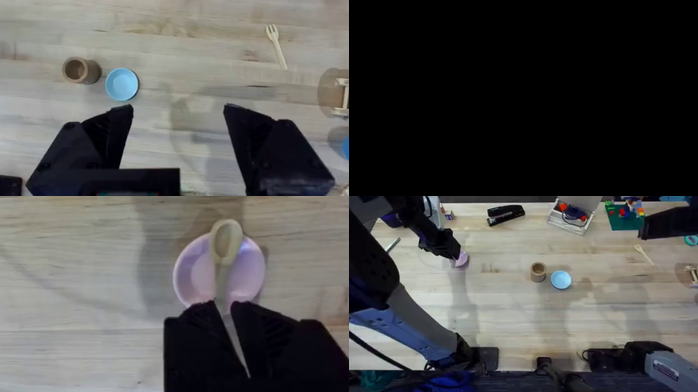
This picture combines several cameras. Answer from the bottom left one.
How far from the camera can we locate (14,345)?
24.5cm

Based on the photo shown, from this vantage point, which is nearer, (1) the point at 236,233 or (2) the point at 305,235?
(1) the point at 236,233

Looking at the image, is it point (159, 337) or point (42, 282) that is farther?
point (159, 337)

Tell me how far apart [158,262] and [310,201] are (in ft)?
0.428

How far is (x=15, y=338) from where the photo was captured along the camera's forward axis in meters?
0.240

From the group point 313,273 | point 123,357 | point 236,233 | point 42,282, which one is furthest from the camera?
point 123,357

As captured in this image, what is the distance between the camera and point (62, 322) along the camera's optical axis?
0.237 metres

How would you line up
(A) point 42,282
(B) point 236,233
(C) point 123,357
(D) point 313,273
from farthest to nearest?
1. (C) point 123,357
2. (D) point 313,273
3. (A) point 42,282
4. (B) point 236,233

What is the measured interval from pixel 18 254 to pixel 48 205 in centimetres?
5.0

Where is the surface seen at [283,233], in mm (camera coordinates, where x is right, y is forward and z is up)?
(91, 214, 51)

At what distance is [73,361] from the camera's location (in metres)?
0.260

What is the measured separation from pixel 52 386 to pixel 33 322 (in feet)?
0.282

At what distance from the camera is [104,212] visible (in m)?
0.192

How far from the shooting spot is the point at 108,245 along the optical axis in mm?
205

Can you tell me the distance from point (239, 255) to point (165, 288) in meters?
0.069

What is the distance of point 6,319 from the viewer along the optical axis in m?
0.229

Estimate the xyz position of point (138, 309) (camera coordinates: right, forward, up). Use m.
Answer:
(-0.034, 0.237, -0.015)

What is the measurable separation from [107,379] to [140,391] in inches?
1.62

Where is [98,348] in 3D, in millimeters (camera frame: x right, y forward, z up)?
(-77, 255, -54)

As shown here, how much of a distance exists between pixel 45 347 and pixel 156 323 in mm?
113

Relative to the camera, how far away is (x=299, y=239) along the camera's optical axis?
21.8 centimetres

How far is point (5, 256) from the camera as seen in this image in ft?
0.659
